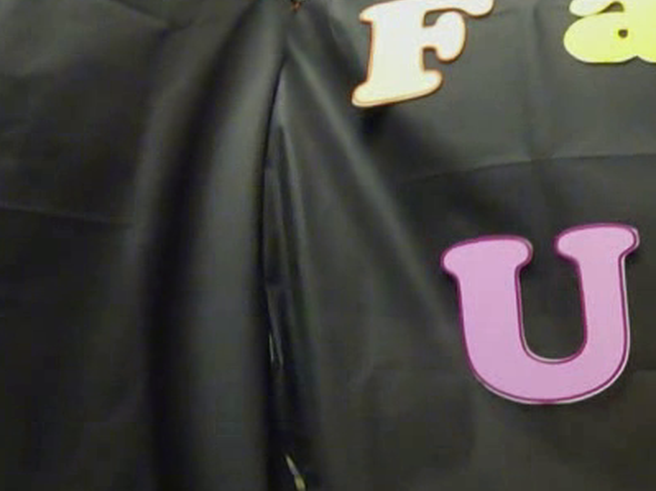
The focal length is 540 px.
Prompt: How far back from the lens is the surface at (492, 444)?
Response: Around 28.2 inches.

Prompt: How far back from the lens is the surface at (413, 114)?
Response: Around 37.7 inches.

Prompt: How far back from the lens is the surface at (130, 51)?
Response: Around 28.6 inches.

Prompt: How far back from the lens is the surface at (510, 99)?
Response: Around 33.9 inches.

Prompt: How far back from the lens is the surface at (462, 281)?
Response: Around 32.1 inches.

Prompt: How far back from the lens is the surface at (189, 445)?
Response: Around 28.0 inches.

Prompt: How far does the surface at (268, 48) sit from the surface at (510, 99)?
Response: Around 20.9 inches.

Prompt: distance from camera to the surface at (268, 48)?
Response: Around 42.3 inches.

